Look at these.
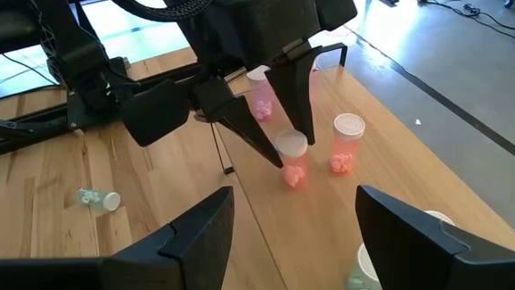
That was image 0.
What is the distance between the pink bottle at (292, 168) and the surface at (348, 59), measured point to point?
201 centimeters.
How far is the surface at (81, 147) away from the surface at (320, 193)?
47 centimeters.
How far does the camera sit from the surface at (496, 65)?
191 centimeters.
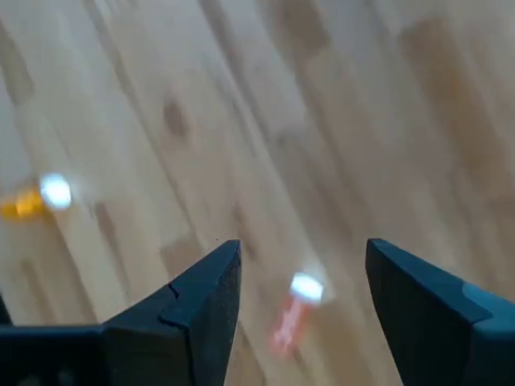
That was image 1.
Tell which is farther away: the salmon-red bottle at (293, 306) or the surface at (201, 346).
The salmon-red bottle at (293, 306).
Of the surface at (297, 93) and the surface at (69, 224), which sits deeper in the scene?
The surface at (69, 224).
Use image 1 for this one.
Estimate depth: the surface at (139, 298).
33 centimeters.
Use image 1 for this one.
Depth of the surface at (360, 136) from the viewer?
28 centimeters.
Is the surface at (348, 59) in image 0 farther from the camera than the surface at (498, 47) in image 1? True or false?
True.
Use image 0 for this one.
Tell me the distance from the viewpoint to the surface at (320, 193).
27 centimeters.
